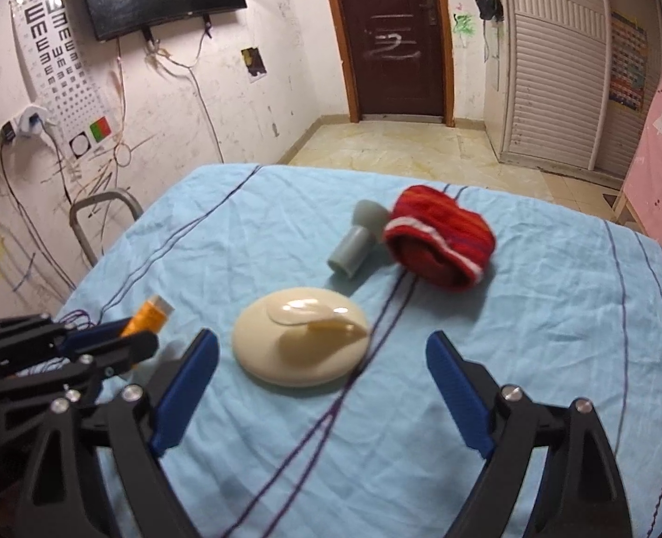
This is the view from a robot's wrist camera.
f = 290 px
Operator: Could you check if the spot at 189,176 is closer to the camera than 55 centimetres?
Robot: yes
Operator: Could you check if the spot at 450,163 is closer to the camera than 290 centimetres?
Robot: yes
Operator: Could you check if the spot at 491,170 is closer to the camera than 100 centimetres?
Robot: no
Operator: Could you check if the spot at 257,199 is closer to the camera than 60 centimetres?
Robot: yes
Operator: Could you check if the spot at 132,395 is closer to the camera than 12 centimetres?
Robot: yes
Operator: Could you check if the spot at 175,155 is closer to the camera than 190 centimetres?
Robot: yes
